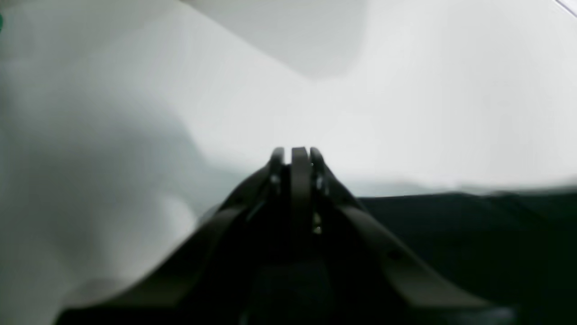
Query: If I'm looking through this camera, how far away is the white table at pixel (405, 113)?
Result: 245 mm
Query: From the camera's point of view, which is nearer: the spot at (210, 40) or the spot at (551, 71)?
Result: The spot at (210, 40)
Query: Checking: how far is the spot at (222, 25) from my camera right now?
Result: 245 mm
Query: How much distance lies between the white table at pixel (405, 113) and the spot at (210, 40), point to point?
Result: 206 mm
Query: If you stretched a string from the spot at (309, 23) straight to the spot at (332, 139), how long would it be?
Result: 131 mm
